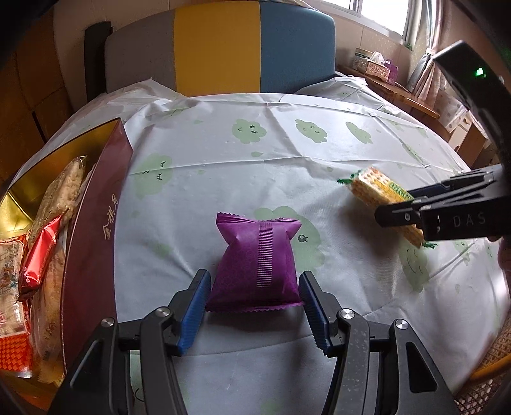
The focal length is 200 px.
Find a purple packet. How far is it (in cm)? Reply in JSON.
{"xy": [256, 273], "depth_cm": 10.0}
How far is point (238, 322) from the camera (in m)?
0.106
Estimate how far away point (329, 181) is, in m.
0.188
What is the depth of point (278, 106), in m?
0.294
